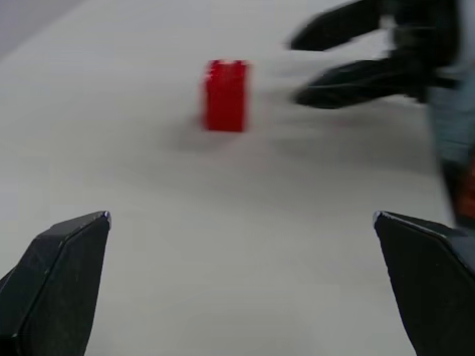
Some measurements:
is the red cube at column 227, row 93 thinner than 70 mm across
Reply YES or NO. YES.
